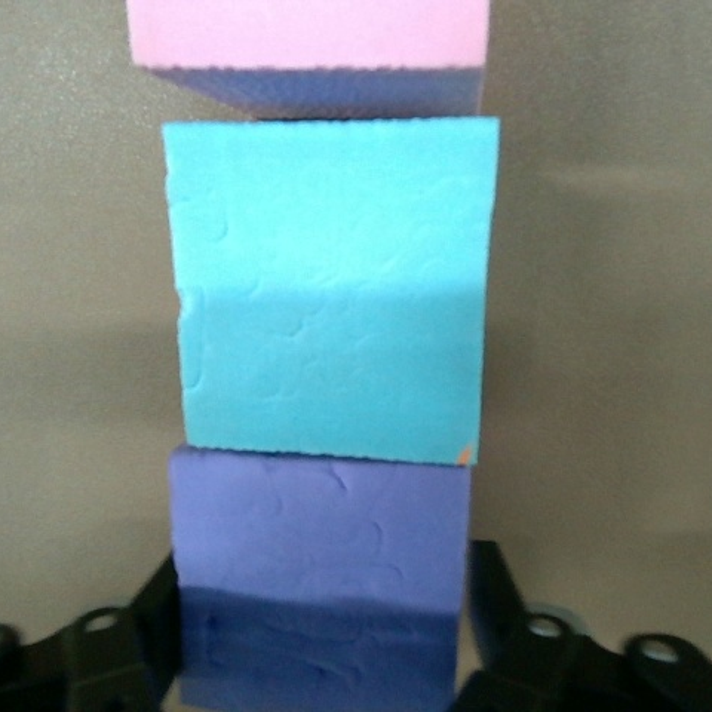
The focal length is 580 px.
In the photo, is the light blue block near <333, 238> right or left of the pink block near <174, 33>?
=> right
In the wrist camera's frame, what's the left/right, up/down and forward/back translation from the purple block near <319, 564> to the light blue block near <333, 238>?
=> 4 millimeters to the right, 63 millimeters up, 18 millimeters back
On screen, is the light blue block near <333, 238> positioned down or up compared with the pink block near <174, 33>?
=> down
